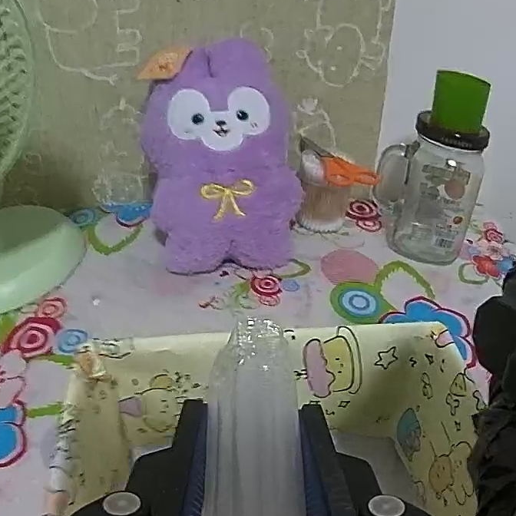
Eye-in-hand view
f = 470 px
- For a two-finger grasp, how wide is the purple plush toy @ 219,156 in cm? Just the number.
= 13.0
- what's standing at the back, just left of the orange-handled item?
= A purple plush toy
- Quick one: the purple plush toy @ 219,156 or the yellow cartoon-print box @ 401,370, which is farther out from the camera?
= purple plush toy
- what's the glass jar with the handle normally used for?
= Holding drinks
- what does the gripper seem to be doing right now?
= Holding a clear plastic item over a box
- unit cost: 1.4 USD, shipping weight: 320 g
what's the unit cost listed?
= The unit cost is 1.4 USD.
